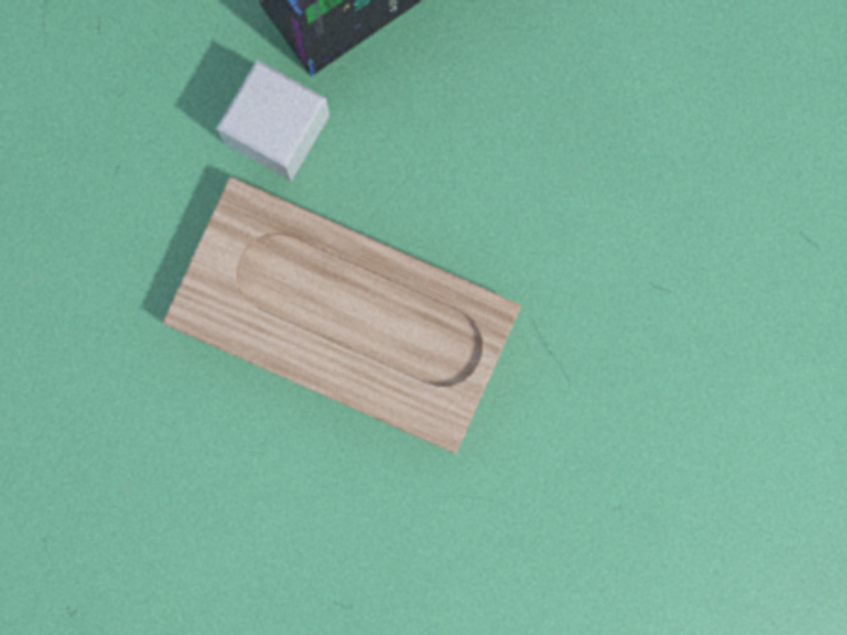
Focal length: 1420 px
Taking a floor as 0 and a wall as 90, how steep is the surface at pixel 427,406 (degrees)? around 0 degrees
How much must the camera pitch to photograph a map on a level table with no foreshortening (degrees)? around 6 degrees
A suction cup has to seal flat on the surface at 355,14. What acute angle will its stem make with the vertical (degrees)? around 90 degrees
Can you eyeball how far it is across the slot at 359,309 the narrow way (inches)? around 1.1 inches
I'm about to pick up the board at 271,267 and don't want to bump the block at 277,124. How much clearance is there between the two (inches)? around 0.3 inches
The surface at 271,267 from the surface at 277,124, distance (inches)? around 1.9 inches
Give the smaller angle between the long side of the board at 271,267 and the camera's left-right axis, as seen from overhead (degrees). around 24 degrees
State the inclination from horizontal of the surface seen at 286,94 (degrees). around 1 degree
